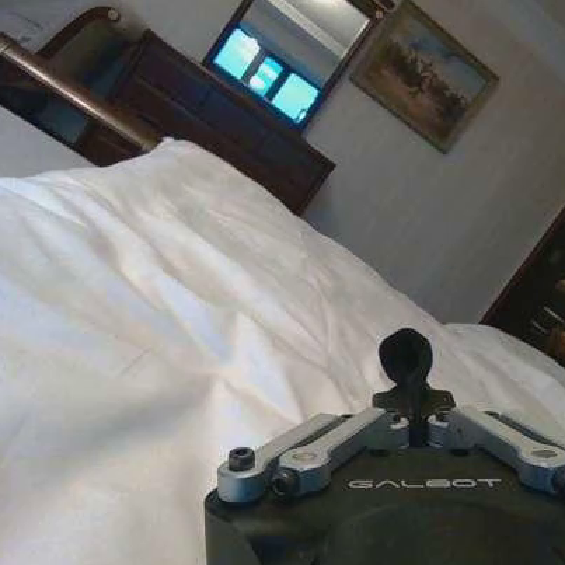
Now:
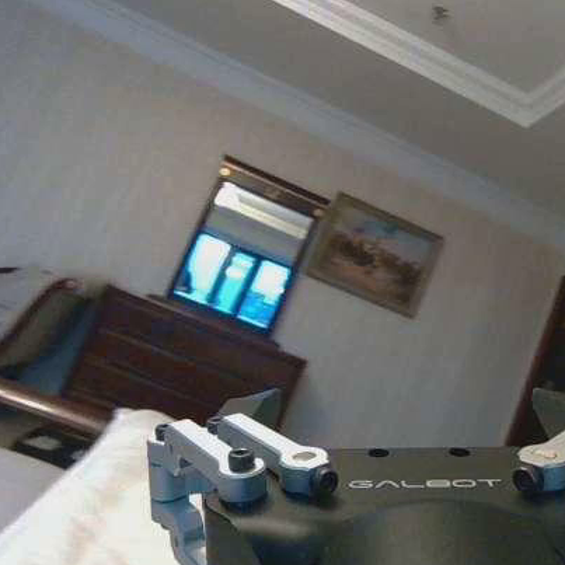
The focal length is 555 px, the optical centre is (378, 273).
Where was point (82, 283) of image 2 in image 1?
[123, 18]
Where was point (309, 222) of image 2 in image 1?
[366, 23]
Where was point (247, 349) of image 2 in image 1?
[278, 137]
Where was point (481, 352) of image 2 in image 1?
[502, 206]
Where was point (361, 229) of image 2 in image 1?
[418, 45]
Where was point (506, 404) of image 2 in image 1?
[511, 262]
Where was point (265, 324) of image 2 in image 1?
[298, 120]
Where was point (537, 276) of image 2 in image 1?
out of view
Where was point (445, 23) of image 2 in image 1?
out of view
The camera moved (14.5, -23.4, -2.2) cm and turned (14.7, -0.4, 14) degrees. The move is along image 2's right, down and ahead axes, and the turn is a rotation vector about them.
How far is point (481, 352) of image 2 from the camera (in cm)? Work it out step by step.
Match in image 1: (502, 206)
Lens distortion: small
Corrected for the turn = (502, 206) rotated by (-14.7, 0.4, -14) degrees = (503, 319)
Shift in y = 319 − 352 = -33 px
Pixels from centre = 319 − 273 = 46 px
Depth = (focal length × move down − pixels from centre × move ahead) ÷ shift = (555 × (-23.4) − 46 × (-2.2)) ÷ (-33) = (-12987 − (-101.2)) ÷ (-33) = -12885.8 ÷ (-33) = 390.5 cm
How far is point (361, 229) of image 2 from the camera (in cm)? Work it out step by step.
Match in image 1: (418, 45)
Lens distortion: small
Corrected for the turn = (418, 45) rotated by (-14.7, 0.4, -14) degrees = (383, 194)
Shift in y = 194 − 229 = -35 px
Pixels from centre = 194 − 273 = -79 px
Depth = (focal length × move down − pixels from centre × move ahead) ÷ shift = (555 × (-23.4) − (-79) × (-2.2)) ÷ (-35) = (-12987 − 173.8) ÷ (-35) = -13160.8 ÷ (-35) = 376.0 cm
